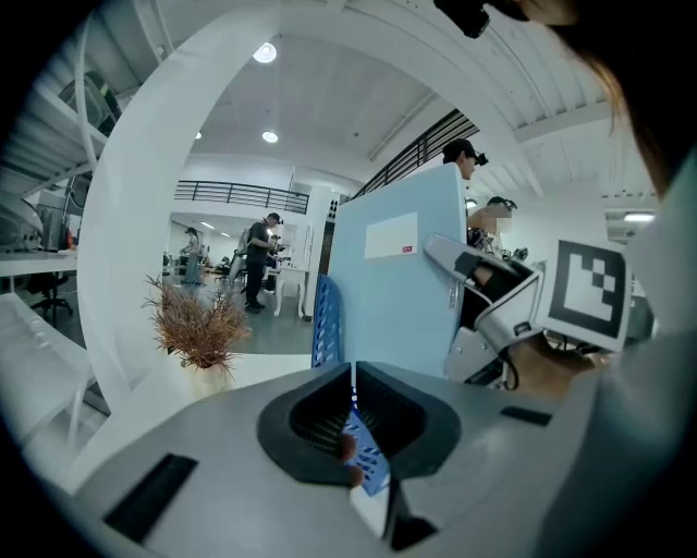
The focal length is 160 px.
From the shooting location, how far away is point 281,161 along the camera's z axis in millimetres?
5369

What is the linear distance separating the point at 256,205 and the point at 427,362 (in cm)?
685.1

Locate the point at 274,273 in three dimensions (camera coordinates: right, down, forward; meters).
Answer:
(-1.150, -0.105, 2.370)

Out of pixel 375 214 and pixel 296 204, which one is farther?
pixel 296 204

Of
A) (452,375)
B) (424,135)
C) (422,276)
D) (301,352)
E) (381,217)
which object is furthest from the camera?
(424,135)

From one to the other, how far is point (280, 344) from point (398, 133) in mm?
7124

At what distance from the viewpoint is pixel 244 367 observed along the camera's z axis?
16.82 inches

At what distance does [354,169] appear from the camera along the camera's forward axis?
6.268 meters

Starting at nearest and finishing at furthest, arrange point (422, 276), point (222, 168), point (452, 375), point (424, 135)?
point (452, 375) < point (422, 276) < point (424, 135) < point (222, 168)

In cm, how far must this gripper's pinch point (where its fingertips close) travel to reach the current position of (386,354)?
10.0

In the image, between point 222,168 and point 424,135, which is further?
point 222,168

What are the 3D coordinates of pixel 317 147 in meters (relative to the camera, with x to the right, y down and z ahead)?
(-1.297, -5.210, 5.367)

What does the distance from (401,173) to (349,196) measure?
14.841 ft

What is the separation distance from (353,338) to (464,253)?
18.5cm

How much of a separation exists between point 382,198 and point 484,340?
218 millimetres

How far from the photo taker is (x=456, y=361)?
0.392 feet

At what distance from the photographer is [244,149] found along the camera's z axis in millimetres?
4588

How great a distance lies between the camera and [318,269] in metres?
2.319

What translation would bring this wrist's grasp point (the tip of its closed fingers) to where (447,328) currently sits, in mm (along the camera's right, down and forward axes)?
(88, -5, 36)

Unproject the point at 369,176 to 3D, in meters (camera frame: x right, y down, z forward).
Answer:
(0.856, -4.631, 6.568)

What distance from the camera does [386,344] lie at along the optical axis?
0.197 meters

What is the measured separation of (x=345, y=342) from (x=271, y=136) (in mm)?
6658

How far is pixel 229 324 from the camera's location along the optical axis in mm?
276

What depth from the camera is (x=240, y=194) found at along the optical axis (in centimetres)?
496.2

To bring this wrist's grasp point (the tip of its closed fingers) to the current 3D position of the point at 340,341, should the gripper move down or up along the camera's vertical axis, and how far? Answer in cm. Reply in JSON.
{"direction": "down", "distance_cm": 4.5}

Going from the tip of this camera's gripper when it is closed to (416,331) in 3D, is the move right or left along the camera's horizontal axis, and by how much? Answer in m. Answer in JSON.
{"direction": "right", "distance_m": 0.066}
